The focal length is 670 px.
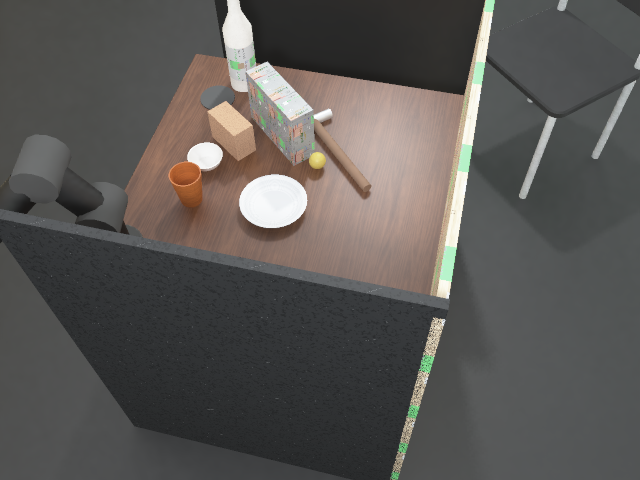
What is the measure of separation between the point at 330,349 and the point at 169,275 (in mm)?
336

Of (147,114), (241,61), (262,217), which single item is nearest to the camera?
(262,217)

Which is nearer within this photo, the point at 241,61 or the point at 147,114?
the point at 241,61

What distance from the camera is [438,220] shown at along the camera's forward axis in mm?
1604

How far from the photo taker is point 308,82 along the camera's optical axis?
74.22 inches

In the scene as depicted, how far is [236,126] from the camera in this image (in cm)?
166.2

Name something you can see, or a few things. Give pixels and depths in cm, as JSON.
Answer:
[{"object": "cup", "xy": [185, 177], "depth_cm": 162.7}, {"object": "plate", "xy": [273, 201], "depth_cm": 163.9}]

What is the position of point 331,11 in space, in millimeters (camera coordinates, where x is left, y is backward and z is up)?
(-34, -1985, 680)

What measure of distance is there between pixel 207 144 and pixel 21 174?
21.52 inches

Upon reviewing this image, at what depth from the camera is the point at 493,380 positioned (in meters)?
2.141

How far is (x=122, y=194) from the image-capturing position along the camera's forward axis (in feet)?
4.727

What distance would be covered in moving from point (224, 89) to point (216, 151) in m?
0.245

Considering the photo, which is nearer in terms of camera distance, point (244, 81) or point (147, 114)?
point (244, 81)

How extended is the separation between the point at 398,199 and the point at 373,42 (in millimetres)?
643

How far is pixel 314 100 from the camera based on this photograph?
6.048 ft

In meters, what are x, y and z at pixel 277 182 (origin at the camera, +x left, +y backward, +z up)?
(0.106, -1.661, 0.143)

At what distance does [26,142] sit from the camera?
1.312 m

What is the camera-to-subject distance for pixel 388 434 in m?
1.584
